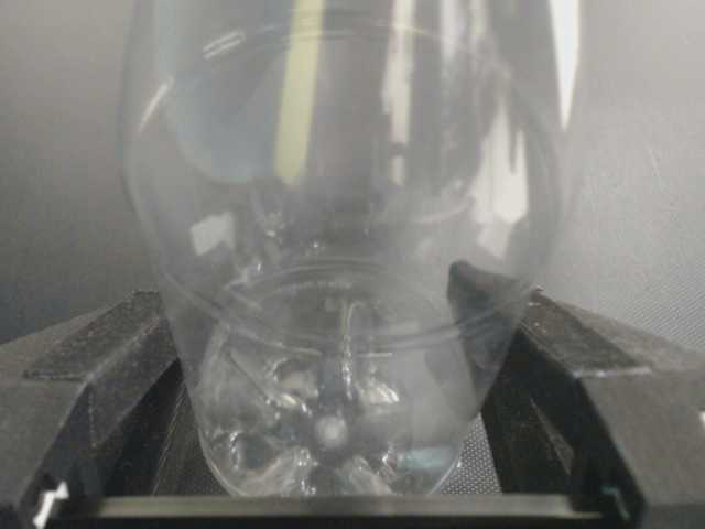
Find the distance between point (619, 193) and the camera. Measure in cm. 15.6
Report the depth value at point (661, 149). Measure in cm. 16.2
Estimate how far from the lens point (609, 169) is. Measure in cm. 15.9
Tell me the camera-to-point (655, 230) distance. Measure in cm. 15.1
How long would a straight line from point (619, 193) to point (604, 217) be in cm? 0.8
